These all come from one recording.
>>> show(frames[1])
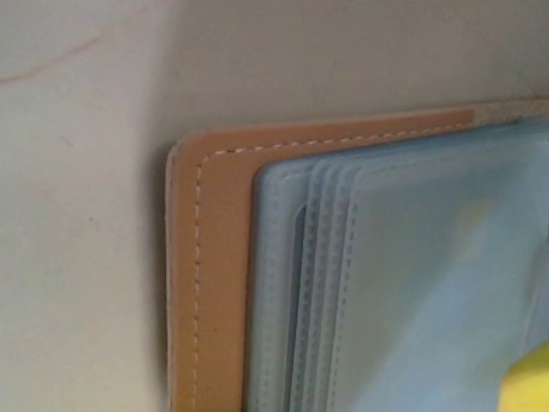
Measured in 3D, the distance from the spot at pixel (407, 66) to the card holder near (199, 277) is 49 mm.
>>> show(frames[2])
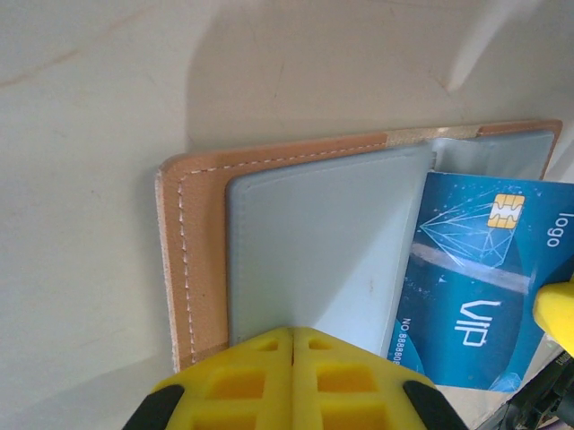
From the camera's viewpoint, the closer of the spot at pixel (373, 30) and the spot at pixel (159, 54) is the spot at pixel (159, 54).
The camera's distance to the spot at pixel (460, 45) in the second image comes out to 95 mm.
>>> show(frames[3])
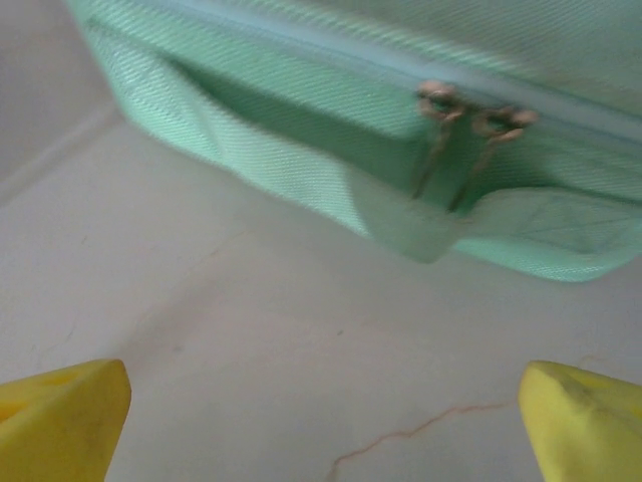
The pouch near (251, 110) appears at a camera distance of 135 mm.
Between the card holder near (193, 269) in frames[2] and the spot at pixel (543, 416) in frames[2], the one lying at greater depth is the spot at pixel (543, 416) in frames[2].
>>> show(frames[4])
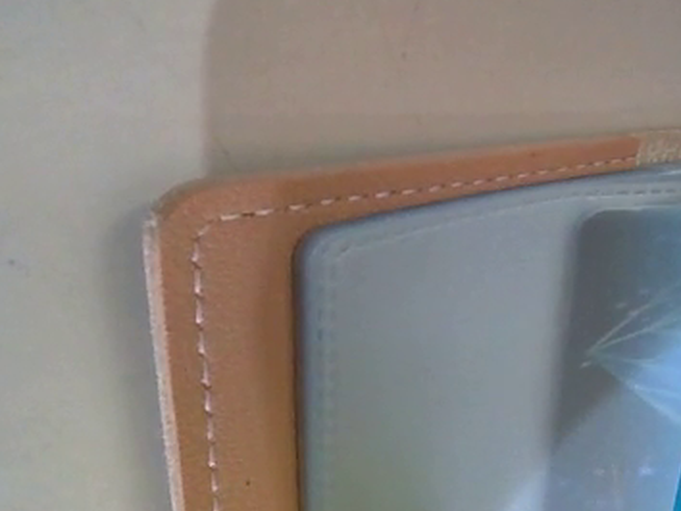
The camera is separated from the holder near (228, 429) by 71 mm.
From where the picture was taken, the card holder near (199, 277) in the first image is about 75 mm away.
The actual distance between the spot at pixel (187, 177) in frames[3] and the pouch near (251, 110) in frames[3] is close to 59 mm.
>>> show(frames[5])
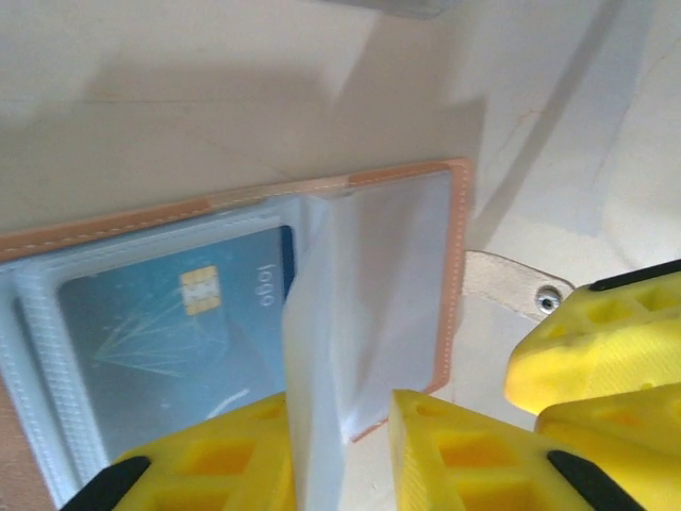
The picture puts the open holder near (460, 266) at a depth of 174 mm.
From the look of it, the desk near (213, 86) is 95 mm from the camera.
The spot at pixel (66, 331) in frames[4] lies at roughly 66 mm from the camera.
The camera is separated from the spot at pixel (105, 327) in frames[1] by 74 mm.
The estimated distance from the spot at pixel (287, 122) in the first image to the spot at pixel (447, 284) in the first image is 42 mm.
